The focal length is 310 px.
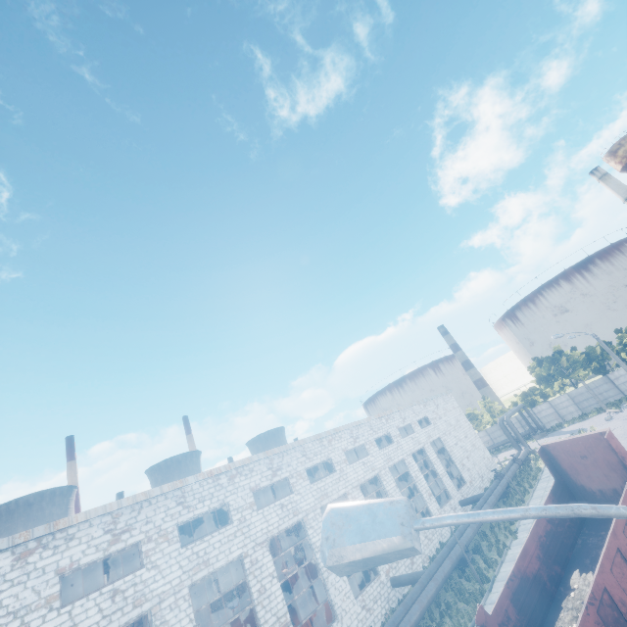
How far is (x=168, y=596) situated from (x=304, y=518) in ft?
27.5

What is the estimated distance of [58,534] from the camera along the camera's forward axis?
41.4 ft

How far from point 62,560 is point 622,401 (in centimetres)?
6266

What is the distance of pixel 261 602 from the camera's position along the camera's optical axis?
15.5 metres

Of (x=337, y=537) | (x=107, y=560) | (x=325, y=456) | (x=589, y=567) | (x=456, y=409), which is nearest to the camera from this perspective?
(x=337, y=537)

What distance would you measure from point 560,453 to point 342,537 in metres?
13.6

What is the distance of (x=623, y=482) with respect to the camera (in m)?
10.2

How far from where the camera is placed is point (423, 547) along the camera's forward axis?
2445 cm

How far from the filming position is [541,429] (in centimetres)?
4841

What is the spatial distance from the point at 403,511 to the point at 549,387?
6385cm

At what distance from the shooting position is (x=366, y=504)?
2.73 metres

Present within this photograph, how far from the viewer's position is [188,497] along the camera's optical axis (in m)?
16.3

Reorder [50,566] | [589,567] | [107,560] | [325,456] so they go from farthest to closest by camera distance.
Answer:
[107,560] → [325,456] → [50,566] → [589,567]

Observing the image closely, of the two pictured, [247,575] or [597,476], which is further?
[247,575]

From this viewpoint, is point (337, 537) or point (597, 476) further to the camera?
point (597, 476)

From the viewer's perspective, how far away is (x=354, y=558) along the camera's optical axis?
2516mm

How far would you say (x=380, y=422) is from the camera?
30.7m

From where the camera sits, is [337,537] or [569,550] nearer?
[337,537]

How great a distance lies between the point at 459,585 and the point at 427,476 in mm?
21001

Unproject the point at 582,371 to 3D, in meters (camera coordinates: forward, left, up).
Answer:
(50.06, -42.94, -9.31)

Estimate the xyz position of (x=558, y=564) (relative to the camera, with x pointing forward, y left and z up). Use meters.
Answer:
(10.66, -8.35, -8.55)

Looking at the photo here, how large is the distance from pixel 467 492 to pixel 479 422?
106 ft

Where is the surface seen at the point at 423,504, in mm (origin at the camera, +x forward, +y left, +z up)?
(28594, -10052, -17380)
